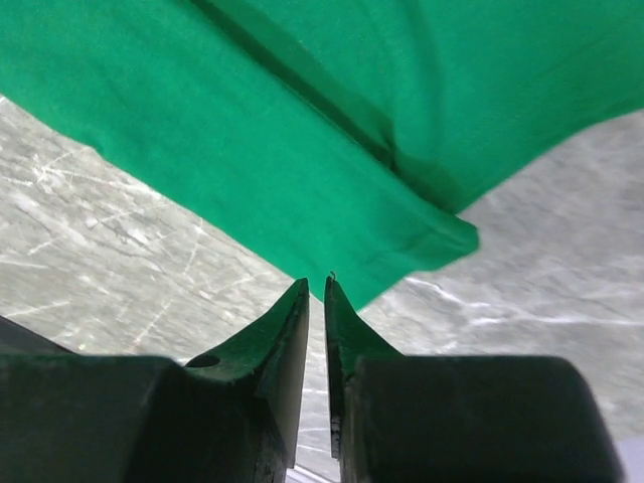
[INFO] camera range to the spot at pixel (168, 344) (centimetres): 32
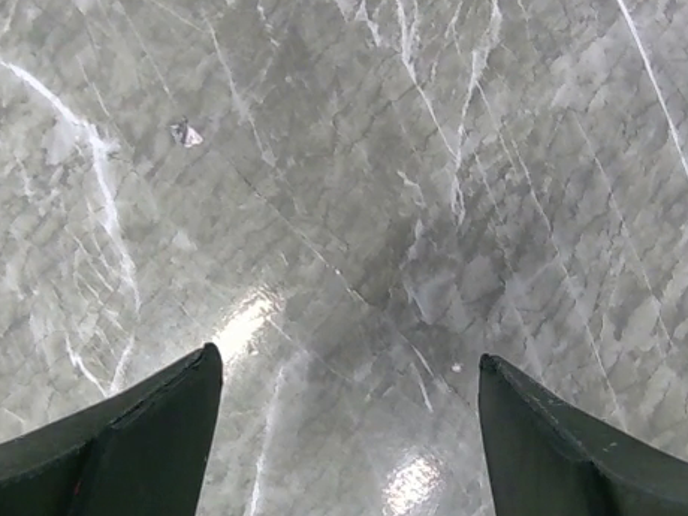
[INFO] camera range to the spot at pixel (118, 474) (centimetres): 9
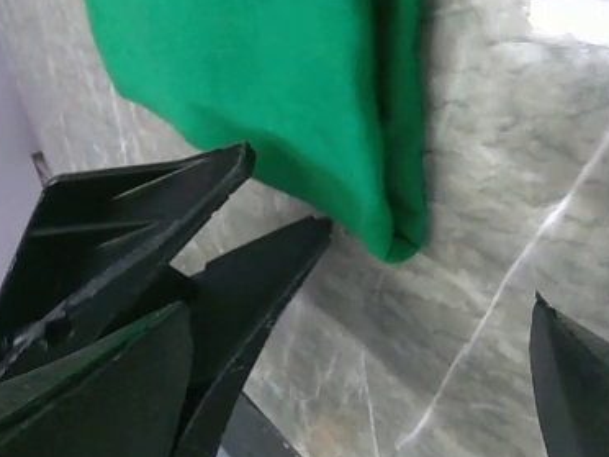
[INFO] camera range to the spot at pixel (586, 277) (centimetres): 15
